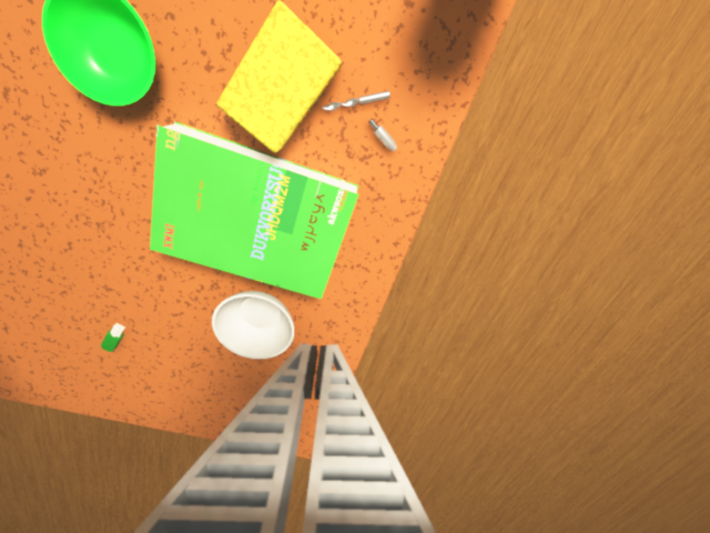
How far from the camera would you say the plug @ (383, 136) is?
32.4 cm.

Need depth of the bowl @ (253, 324) from the camera.
44.3 cm.

What is the direct line distance between the sponge @ (279, 79) and the book @ (246, 210)?
12.4 cm.

Find the distance between the bowl @ (253, 324) and the plug @ (383, 136).
28.5 cm.

Measure the straight-line distance from the spot at pixel (446, 80) to the spot at pixel (291, 84).
14.3 cm.

Tell me the distance from the viewpoint to the book @ (246, 210).
33.7 cm.

